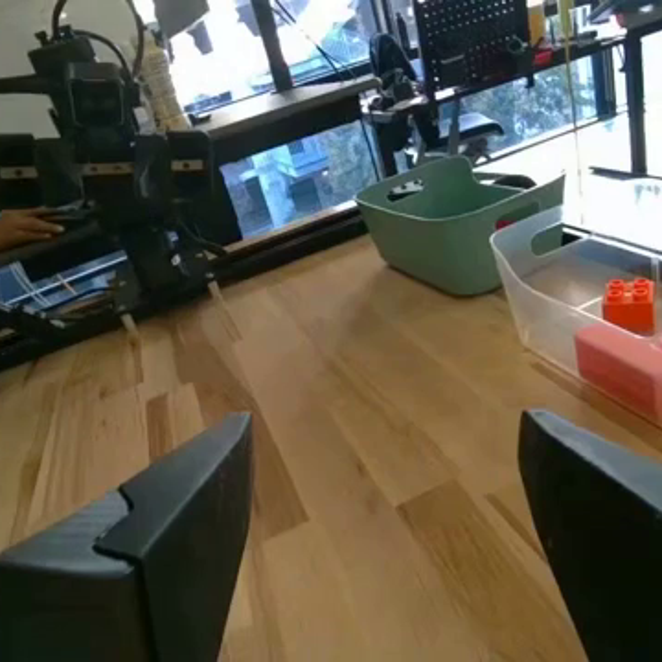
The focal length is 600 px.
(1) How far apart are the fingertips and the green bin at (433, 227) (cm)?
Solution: 40.8
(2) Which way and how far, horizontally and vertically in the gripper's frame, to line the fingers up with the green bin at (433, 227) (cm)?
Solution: 6.8 right / 3.6 down
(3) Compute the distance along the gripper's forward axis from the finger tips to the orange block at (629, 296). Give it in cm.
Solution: 29.6
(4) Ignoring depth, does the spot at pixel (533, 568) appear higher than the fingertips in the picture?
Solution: no
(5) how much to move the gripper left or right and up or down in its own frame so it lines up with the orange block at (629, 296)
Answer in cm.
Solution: 19.0 right / 6.4 down
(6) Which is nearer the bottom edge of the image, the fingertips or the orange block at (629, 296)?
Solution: the fingertips
